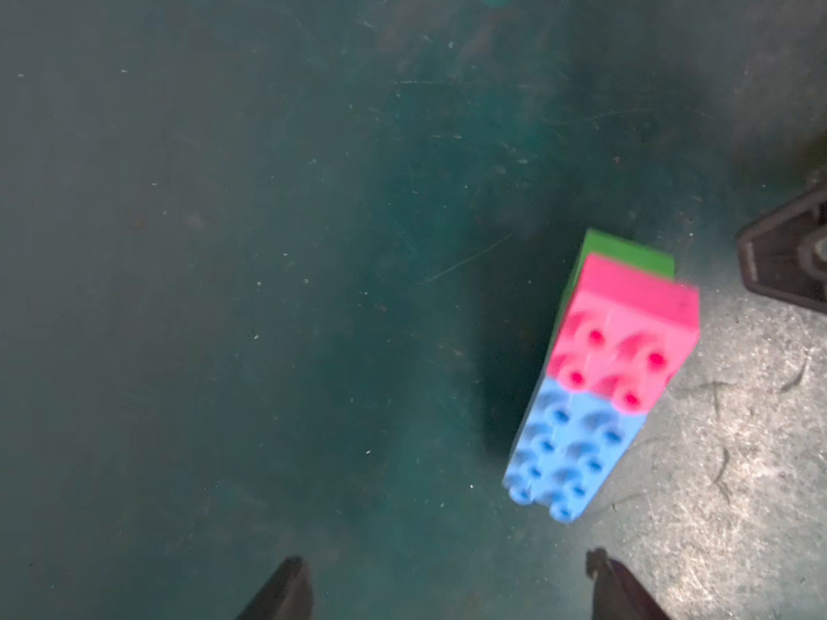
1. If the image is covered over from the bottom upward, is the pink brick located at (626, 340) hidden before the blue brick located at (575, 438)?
no
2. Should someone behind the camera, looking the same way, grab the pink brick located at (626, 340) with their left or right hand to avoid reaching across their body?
right
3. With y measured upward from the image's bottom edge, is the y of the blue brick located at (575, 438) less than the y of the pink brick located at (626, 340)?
yes
